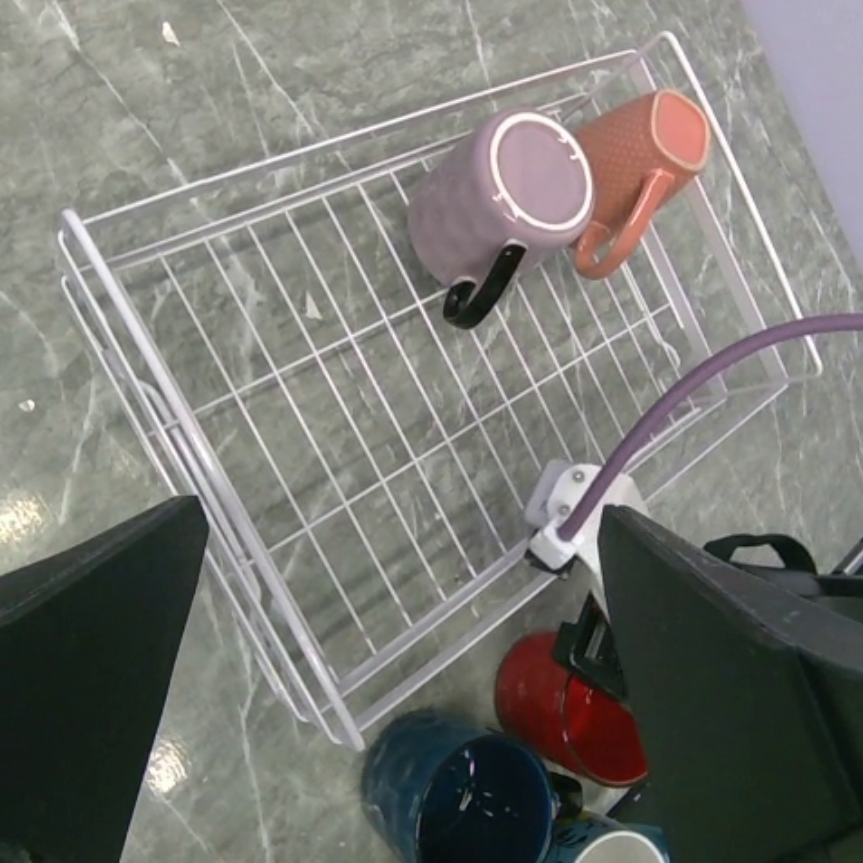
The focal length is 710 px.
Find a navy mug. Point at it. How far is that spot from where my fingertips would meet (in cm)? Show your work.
Where the fingertips would meet: at (399, 517), depth ~ 14.9 cm
Navy mug: at (456, 791), depth ~ 44.0 cm
Ahead = object depth - fingertip depth = 44.0 - 14.9 = 29.1 cm
Right of the fingertips ~ 2.4 cm
Down from the fingertips ~ 20.6 cm
Total distance = sqrt(ahead**2 + right**2 + down**2) = sqrt(29.1**2 + 2.4**2 + 20.6**2) = 35.7 cm
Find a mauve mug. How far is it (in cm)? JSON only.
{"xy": [509, 198], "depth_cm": 38.7}
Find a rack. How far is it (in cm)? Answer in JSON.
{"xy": [364, 445], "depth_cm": 46.8}
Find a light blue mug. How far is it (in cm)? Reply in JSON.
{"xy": [588, 836], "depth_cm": 39.0}
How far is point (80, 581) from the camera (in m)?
0.10
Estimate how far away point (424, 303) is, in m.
0.51
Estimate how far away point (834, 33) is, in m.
0.71
